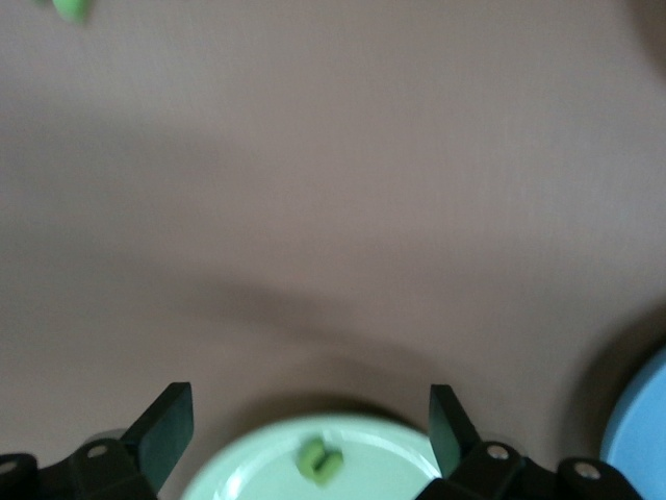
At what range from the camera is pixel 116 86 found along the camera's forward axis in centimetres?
20.5

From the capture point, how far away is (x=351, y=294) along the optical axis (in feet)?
0.745

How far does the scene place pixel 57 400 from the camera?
0.801 feet

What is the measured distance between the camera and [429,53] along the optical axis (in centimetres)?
19.9

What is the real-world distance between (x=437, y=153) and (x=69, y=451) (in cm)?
28.6

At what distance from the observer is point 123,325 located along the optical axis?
0.233m

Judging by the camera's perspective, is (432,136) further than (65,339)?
No

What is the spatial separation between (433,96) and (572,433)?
0.712 ft

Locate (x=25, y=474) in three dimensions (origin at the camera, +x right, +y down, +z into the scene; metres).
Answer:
(-0.074, 0.052, 0.096)

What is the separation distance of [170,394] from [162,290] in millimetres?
104

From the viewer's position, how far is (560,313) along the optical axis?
22.8cm

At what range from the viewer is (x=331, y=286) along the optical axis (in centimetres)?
22.6

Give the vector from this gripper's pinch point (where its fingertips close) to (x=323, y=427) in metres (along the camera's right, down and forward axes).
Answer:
(0.003, 0.031, 0.052)

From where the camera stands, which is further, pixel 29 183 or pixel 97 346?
pixel 97 346

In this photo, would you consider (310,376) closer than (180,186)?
No

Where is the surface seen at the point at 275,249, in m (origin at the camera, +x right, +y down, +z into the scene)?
(-0.034, -0.003, 0.222)

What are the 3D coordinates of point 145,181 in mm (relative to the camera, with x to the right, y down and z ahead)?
(-102, -39, 215)

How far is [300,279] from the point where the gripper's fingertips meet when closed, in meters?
0.079

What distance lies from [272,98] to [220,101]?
0.027m

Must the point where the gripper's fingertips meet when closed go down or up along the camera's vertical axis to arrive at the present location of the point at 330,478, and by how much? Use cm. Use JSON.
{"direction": "down", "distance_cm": 7.3}

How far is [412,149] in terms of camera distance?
21.0cm

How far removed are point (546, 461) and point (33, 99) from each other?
1.175 ft

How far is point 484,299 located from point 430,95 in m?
0.114

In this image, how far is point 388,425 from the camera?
0.216m

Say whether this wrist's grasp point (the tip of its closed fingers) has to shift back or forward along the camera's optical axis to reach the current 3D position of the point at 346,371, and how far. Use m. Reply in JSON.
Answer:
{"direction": "forward", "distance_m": 0.073}
